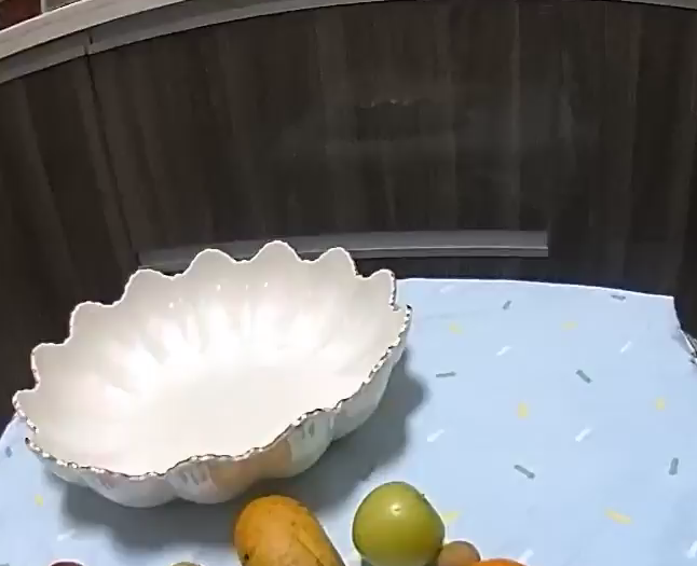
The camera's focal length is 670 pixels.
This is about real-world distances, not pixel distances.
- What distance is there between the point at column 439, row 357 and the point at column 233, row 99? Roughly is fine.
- 49 cm
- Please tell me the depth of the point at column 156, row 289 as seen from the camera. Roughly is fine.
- It's roughly 56 cm from the lens.
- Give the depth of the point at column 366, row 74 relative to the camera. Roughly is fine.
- It's about 79 cm away.
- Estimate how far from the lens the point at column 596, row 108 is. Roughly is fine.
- 75 cm or so.
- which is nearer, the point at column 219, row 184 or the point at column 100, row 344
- The point at column 100, row 344 is nearer.
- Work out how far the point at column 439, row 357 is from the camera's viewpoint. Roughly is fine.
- I'd estimate 51 cm.
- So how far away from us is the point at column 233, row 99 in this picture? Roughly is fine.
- It's about 83 cm away.
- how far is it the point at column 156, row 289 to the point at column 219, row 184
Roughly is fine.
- Around 36 cm.
